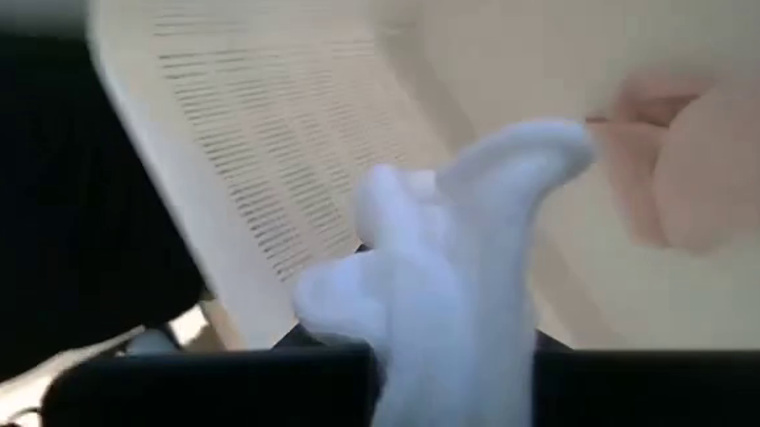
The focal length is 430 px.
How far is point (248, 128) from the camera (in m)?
0.215
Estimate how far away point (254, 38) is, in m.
0.241
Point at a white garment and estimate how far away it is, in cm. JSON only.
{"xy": [424, 295], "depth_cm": 7.8}
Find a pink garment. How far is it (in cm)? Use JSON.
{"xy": [685, 135], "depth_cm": 22.0}
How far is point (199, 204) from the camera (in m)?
0.187
